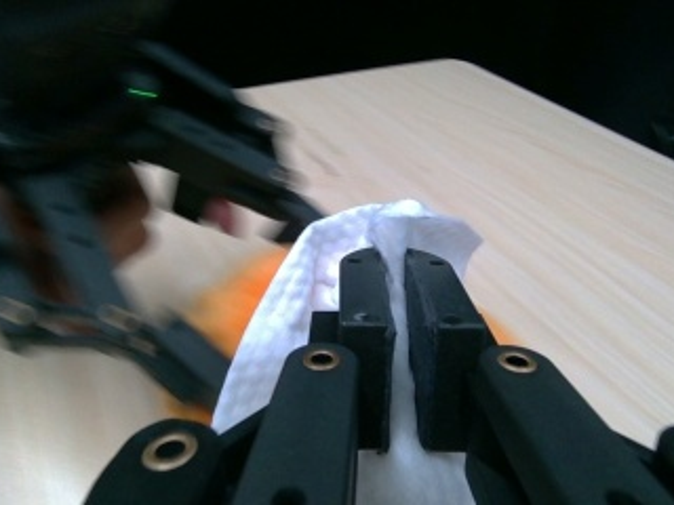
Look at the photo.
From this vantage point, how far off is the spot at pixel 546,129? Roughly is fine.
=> About 20in from the camera.
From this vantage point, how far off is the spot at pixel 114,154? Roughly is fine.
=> About 6in from the camera.
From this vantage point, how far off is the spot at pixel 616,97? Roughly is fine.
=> About 58in from the camera.
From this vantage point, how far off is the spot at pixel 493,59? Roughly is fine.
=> About 51in from the camera.
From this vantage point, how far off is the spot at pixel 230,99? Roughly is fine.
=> About 6in from the camera.
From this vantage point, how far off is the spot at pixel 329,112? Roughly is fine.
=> About 19in from the camera.
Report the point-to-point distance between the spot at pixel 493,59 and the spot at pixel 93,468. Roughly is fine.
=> I get 55in.
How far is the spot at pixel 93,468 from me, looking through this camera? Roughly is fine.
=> Around 8in.
